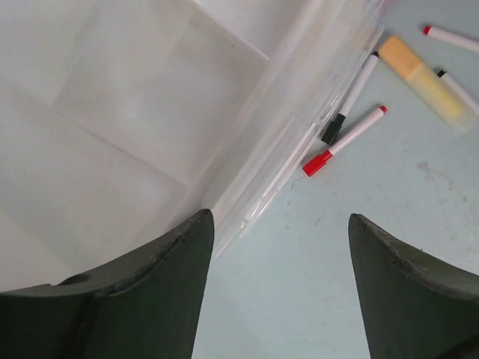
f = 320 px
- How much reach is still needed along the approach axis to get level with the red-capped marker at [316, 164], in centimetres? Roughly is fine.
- 15 cm along the approach axis.
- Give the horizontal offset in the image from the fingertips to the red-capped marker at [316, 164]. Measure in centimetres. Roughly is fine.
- It comes to 4 cm to the right.
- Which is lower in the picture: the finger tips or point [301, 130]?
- The finger tips are lower in the picture.
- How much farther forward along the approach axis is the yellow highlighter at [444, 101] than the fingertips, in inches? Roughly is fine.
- About 7 in along the axis.
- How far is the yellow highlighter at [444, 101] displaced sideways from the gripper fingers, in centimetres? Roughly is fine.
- For the yellow highlighter at [444, 101]: 16 cm to the right.
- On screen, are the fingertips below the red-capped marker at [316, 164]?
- Yes.
